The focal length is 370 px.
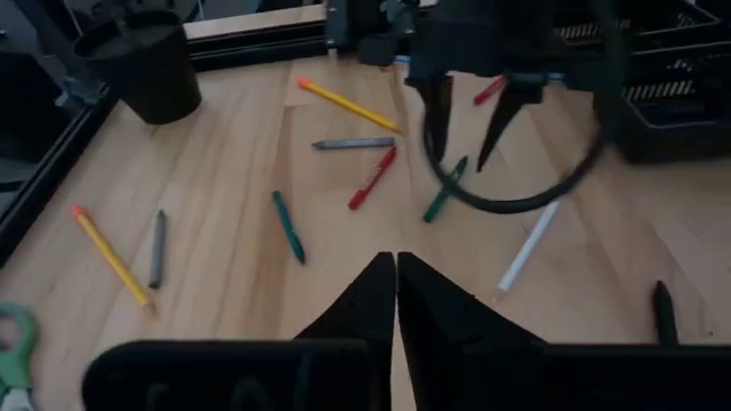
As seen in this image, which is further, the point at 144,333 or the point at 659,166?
the point at 659,166

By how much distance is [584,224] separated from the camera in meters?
0.301

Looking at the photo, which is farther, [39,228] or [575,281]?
[39,228]

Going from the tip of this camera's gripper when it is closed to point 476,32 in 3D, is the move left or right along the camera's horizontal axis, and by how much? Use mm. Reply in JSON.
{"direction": "right", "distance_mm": 51}

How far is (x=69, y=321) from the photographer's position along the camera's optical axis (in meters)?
0.296

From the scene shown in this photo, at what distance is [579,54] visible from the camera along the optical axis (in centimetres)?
23.6

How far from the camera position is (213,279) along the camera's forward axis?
1.007 feet

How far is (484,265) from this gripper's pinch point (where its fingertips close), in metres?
0.197

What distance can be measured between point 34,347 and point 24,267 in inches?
3.77

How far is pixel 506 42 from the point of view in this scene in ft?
0.704

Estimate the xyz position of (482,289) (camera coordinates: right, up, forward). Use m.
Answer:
(0.085, -0.060, 0.275)

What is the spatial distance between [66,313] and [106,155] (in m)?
0.210

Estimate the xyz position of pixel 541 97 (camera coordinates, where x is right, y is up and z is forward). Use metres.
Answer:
(0.122, 0.078, 0.257)

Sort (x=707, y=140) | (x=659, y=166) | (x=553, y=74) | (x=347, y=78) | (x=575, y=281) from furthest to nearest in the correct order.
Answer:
(x=347, y=78), (x=659, y=166), (x=707, y=140), (x=575, y=281), (x=553, y=74)

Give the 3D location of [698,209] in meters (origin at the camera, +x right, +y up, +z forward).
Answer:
(0.269, -0.001, 0.298)

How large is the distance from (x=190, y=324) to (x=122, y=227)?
14.4 cm

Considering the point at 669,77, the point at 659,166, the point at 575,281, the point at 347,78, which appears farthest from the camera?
the point at 347,78

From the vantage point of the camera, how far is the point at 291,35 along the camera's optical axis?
55.3cm

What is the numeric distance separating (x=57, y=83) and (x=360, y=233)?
2306 millimetres

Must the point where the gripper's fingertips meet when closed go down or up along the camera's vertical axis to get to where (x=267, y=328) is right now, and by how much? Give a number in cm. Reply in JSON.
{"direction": "down", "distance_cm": 7.0}

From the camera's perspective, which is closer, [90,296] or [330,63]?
[90,296]

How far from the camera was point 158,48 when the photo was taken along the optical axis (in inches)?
15.63

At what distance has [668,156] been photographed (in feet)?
1.060

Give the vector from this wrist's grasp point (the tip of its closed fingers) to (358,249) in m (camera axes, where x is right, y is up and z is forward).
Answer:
(-0.018, -0.015, 0.201)

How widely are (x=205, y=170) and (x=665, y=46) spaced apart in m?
0.507

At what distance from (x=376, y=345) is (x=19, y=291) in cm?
40.7

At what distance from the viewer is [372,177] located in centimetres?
35.5
